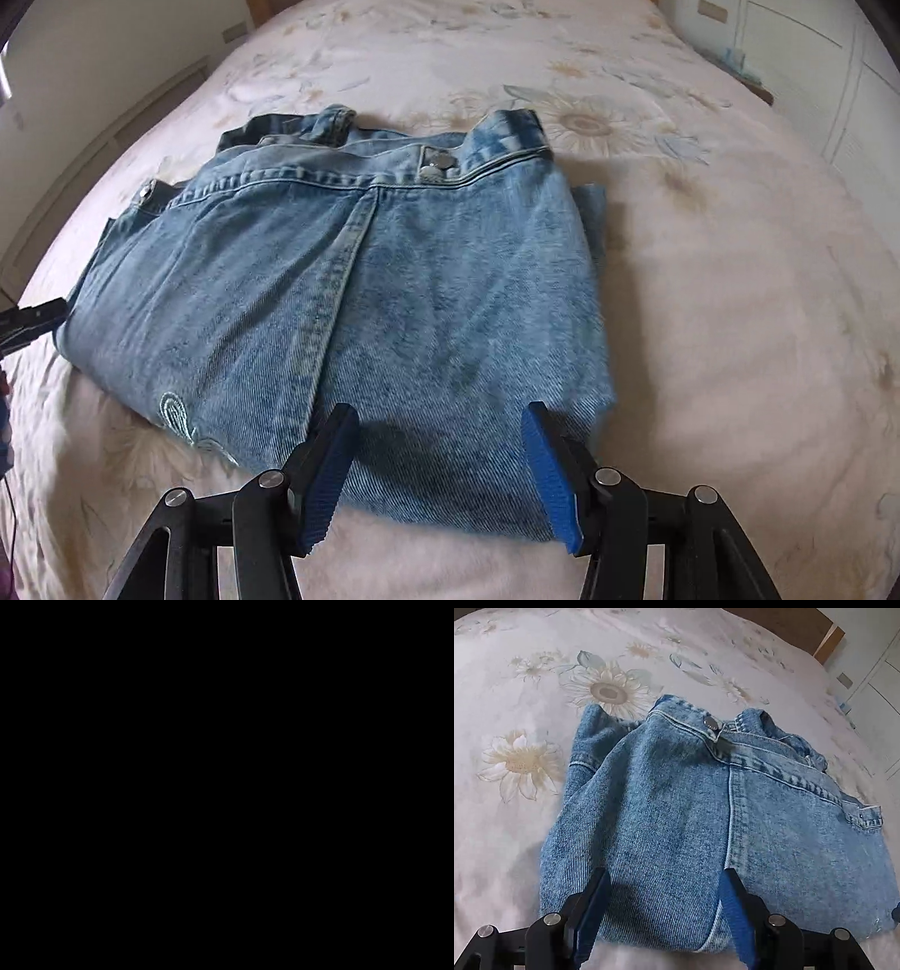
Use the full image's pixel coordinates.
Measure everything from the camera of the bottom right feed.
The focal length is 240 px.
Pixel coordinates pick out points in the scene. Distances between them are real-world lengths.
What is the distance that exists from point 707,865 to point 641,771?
8.2 cm

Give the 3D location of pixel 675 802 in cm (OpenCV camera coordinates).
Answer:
(-0.1, 1.0, 17.2)

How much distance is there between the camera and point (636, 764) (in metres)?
0.18

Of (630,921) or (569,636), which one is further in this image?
(569,636)

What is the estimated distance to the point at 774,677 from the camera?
0.76 m

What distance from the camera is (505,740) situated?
0.561 ft

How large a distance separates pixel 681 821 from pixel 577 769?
0.279ft

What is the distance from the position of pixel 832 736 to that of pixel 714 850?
72.3 cm

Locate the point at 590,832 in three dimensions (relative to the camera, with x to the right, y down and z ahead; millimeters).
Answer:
(-50, 25, 130)

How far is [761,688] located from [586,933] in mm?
672

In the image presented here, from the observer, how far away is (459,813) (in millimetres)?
117

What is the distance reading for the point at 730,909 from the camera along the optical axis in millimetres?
92

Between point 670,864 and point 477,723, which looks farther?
point 477,723

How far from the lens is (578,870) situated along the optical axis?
0.12 metres

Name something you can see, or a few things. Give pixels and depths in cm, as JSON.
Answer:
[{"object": "blue denim garment", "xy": [700, 821], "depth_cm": 17.0}, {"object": "pale sunflower-print cover", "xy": [467, 781], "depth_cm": 13.3}]

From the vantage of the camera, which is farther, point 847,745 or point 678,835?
point 847,745

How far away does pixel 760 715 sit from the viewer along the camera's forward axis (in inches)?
13.63

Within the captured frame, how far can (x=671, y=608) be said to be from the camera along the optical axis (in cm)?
76.0
